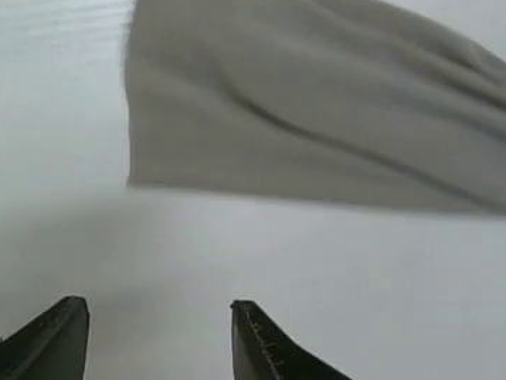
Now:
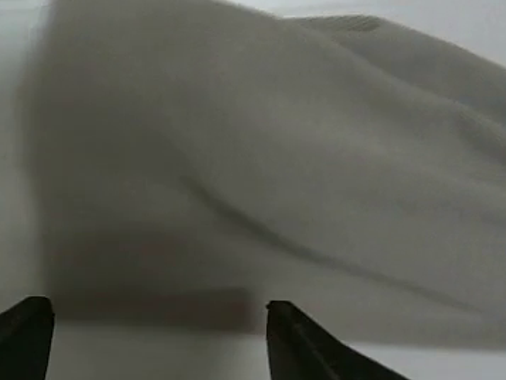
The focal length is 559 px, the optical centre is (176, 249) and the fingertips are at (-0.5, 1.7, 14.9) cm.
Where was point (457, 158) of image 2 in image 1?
[392, 71]
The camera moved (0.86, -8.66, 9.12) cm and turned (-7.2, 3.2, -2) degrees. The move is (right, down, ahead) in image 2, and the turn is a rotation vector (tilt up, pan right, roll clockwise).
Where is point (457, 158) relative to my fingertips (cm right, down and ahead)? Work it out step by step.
In image 1: (392, 71)
Lens distortion: small
Without the rotation = (392, 71) rotated by (7.2, -3.2, 2) degrees = (374, 2)
Parallax in y = 2 - 158 = -156 px
Pixels from centre = 2 - 249 = -247 px
Depth = (focal length · move down - pixels from centre · move ahead) / parallax = (559 · (-8.66) - (-247) · 9.12) / (-156) = (-4840.94 - (-2252.64)) / (-156) = -2588.3 / (-156) = 16.6 cm
Right of the camera = (x - centre x) · depth / focal length = (457 - 176) · 16.6 / 559 = 8.3 cm
Down from the camera = (y - centre y) · depth / focal length = (158 - 249) · 16.6 / 559 = -2.7 cm
Offset = (right, down, depth) - fingertips = (8.3, -2.7, 16.6) - (-0.5, 1.7, 14.9) = (8.8, -4.4, 1.7) cm
If I closed now, would that point be between the fingertips? no
